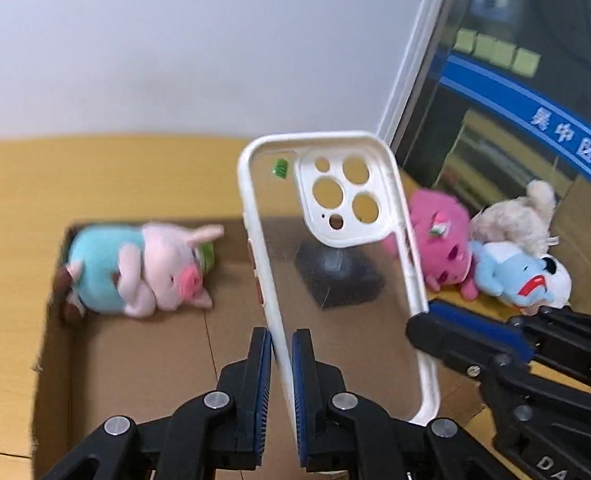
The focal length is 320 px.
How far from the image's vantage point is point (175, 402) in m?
0.29

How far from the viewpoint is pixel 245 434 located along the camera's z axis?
6.6 centimetres

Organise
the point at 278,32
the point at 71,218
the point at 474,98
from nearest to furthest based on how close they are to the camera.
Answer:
the point at 71,218, the point at 278,32, the point at 474,98

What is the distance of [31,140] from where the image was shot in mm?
615

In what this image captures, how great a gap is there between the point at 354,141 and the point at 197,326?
0.31 m

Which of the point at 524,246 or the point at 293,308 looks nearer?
the point at 293,308

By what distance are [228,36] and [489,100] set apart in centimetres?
73.9

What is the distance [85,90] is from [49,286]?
1.843 ft

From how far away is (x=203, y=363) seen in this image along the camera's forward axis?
0.33m

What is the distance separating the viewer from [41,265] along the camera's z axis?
36.2 centimetres

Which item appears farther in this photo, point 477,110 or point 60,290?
point 477,110

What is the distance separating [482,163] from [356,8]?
569 millimetres

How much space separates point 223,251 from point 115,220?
0.21 m

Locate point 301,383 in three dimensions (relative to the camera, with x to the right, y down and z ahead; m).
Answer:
(0.002, 0.040, 0.084)

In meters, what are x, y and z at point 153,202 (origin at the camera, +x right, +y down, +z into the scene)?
(-0.257, -0.070, 0.545)

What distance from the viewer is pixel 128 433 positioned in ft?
0.19

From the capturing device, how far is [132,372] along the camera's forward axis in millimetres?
294

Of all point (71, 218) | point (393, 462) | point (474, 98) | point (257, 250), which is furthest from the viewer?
point (474, 98)

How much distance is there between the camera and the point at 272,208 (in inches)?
5.05

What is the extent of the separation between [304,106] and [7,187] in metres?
0.80

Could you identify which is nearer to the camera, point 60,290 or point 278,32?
point 60,290

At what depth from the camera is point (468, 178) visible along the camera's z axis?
86.9 cm

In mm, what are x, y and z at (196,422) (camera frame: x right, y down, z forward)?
(-23, 43, 65)
